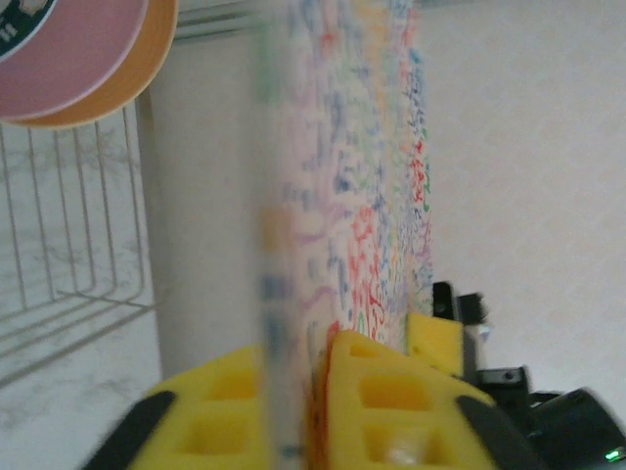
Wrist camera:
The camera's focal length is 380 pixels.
Estimate the camera's range to the surface at x=58, y=198. Give it in cm. No need to be exact.
42 cm

how much behind the surface at x=22, y=158 is the surface at x=182, y=64
Give it in cm. No need to be exact.
24 cm

Estimate how far from the lens the surface at x=200, y=211 is. Give it in cm. No need to be exact.
63 cm

Estimate the camera's range to the surface at x=27, y=99. Give it in cm. No need to be exact.
24 cm

Can you estimate how far the surface at x=111, y=93 is from the surface at x=58, y=198, in cm? No need to be exact.
21 cm

Under 10 cm from the camera, the surface at x=79, y=92?
No

What's the range from the camera to the surface at x=111, y=93, in cm? No need to be exact.
27 cm

The surface at x=200, y=211 is how far from the surface at x=27, y=99, in cm? No need to be exact.
39 cm

